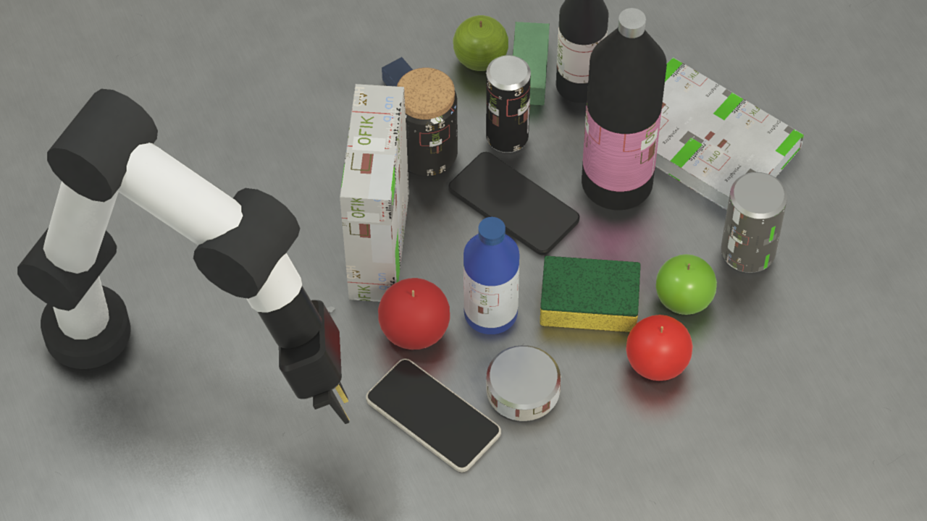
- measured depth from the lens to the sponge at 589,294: 2.6 meters
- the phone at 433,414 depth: 2.5 meters
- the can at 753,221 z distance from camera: 2.5 meters
